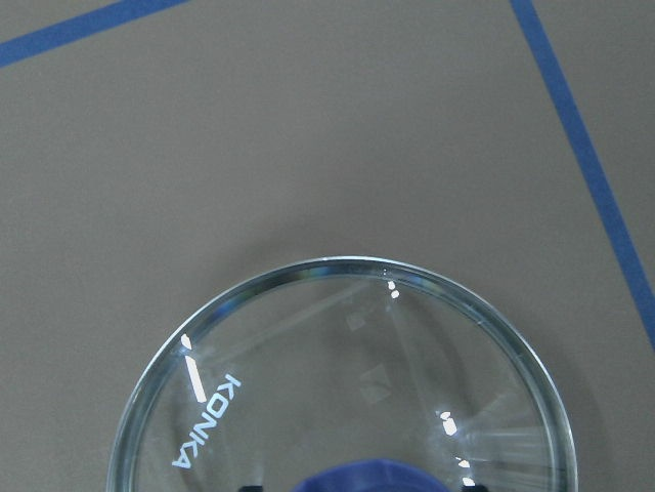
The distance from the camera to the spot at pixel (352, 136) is 8.4 inches.
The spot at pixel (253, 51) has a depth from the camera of 8.3 inches.
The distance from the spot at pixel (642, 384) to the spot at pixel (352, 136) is 7.0 inches.
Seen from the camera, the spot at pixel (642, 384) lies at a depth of 8.7 inches.
